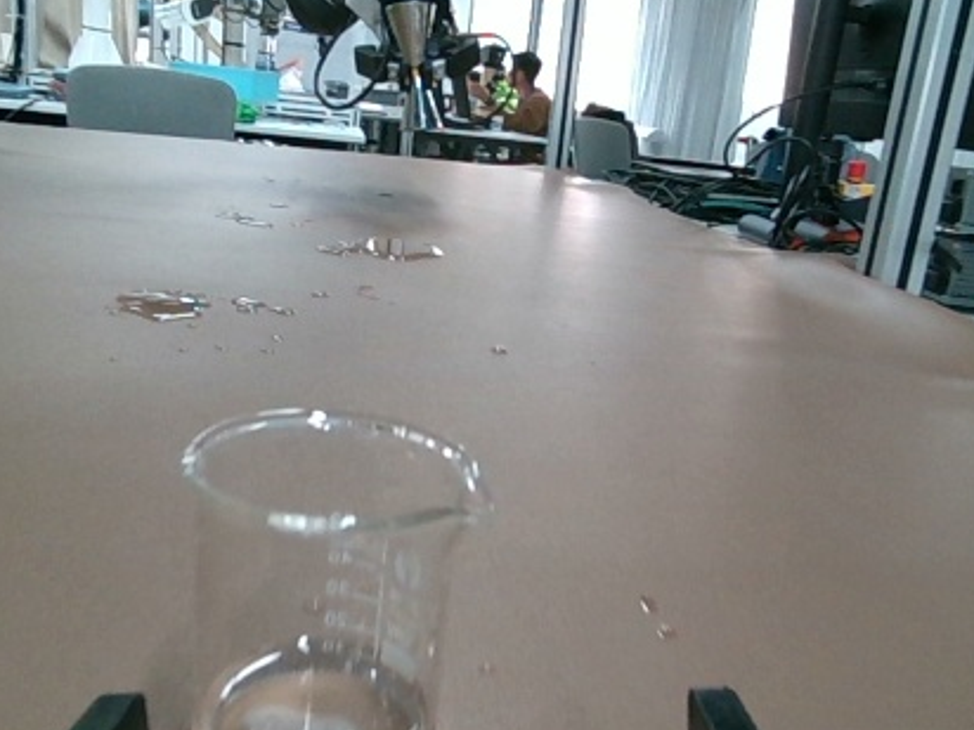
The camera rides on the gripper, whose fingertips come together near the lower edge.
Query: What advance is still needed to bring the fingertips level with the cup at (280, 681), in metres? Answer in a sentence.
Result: To be level with the cup at (280, 681), the gripper must still advance 0.014 m.
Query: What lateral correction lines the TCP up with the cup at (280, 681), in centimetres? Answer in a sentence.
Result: Seen from the wrist camera, the cup at (280, 681) is offset from the fingertips by 2.8 cm to the left.
